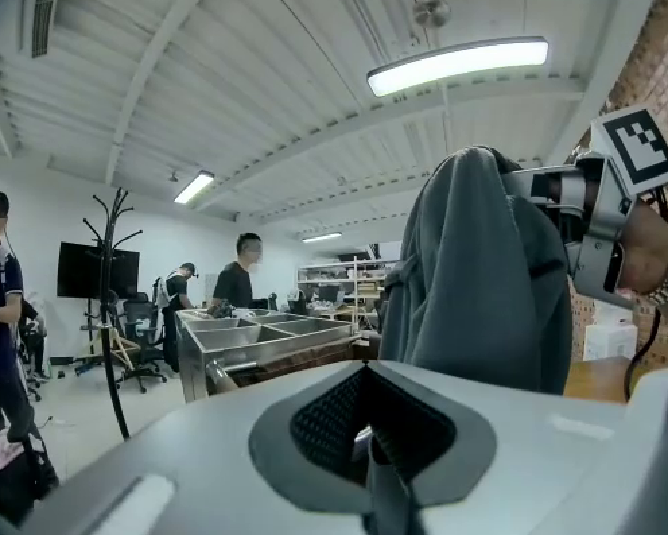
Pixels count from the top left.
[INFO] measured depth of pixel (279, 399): 68 millimeters.
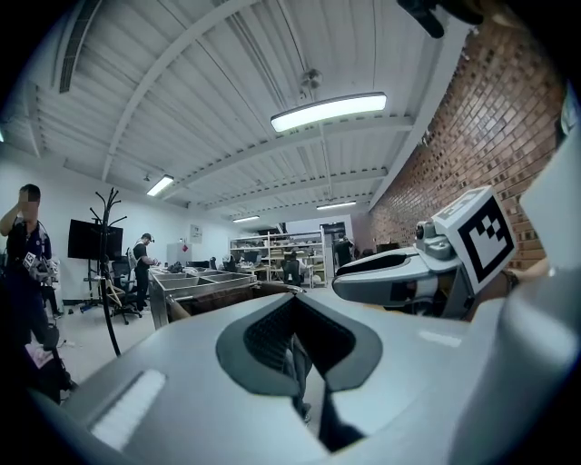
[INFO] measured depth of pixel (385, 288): 95 millimeters.
